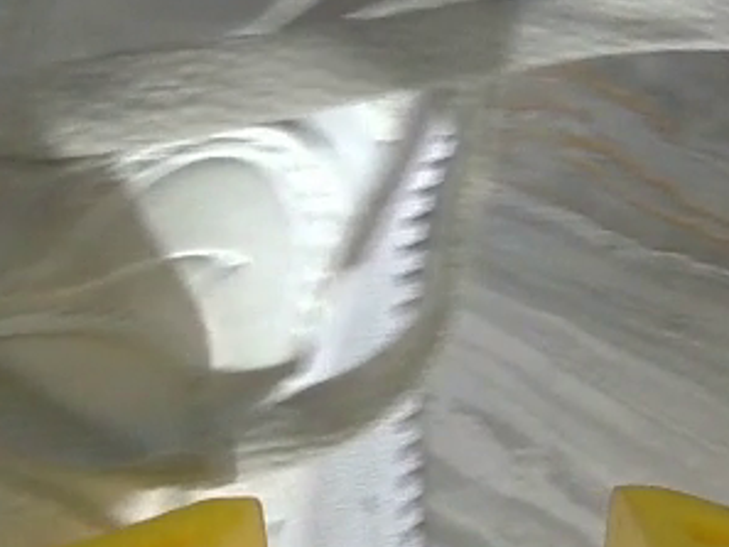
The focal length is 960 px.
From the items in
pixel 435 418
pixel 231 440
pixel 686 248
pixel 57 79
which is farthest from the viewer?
pixel 435 418

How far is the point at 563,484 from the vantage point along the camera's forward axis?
0.150m

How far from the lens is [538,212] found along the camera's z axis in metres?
0.142

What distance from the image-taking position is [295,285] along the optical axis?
0.354 ft

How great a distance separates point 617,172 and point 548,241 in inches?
0.60

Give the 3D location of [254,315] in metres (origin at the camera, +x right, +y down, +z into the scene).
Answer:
(-0.012, 0.004, 0.105)

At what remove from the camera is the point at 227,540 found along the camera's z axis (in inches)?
3.30

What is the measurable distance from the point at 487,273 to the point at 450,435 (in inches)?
1.14

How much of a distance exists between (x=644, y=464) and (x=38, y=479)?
0.283 feet

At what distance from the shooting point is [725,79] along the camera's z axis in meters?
0.122

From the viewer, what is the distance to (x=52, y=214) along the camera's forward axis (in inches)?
3.44

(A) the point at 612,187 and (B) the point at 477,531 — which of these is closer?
(A) the point at 612,187

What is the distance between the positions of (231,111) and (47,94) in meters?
0.016

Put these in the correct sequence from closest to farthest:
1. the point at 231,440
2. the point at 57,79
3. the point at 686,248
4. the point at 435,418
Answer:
the point at 57,79, the point at 231,440, the point at 686,248, the point at 435,418

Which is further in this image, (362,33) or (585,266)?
(585,266)

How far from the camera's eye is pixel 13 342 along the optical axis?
9.0 centimetres

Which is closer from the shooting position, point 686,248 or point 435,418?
point 686,248

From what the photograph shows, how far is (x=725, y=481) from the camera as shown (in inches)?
5.32

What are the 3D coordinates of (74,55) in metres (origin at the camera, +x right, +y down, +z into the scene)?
(-0.026, -0.020, 0.086)

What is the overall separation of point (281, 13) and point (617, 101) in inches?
2.27

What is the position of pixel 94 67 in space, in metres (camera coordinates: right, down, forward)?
(-0.023, -0.018, 0.083)

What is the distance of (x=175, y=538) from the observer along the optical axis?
3.36 inches
